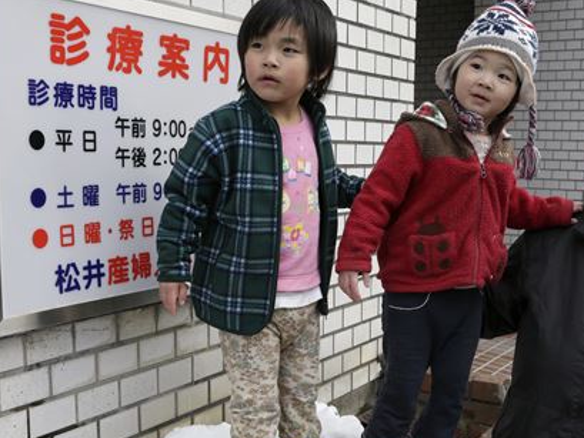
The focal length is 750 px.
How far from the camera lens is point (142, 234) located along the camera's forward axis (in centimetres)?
260

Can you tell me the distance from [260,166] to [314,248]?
34 cm

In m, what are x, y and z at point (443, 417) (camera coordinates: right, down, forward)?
(0.52, 0.68, 2.52)

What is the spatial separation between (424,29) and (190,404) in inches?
252

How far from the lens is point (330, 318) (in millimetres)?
3653

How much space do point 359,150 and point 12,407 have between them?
6.99 feet

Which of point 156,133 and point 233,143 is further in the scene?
point 156,133

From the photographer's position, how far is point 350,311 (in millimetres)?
3818

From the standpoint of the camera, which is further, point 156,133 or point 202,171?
point 156,133

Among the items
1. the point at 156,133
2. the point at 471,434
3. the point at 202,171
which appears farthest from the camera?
the point at 471,434

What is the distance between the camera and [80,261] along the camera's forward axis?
94.1 inches

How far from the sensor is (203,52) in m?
2.80

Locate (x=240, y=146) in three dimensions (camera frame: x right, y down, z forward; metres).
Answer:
(-0.15, -0.21, 2.20)

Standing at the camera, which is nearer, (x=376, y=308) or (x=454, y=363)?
(x=454, y=363)

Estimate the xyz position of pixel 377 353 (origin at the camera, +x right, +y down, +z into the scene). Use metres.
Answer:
(0.47, 0.74, 4.07)

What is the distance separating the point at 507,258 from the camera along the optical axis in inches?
101

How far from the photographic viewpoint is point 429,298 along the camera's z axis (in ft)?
7.80

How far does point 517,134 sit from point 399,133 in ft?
16.5

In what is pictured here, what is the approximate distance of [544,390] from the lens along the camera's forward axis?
7.49ft

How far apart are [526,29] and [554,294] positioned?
33.8 inches

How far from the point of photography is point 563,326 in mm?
2273

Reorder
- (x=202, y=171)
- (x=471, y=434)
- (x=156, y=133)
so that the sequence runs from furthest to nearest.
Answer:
1. (x=471, y=434)
2. (x=156, y=133)
3. (x=202, y=171)

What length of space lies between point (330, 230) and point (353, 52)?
1529 millimetres
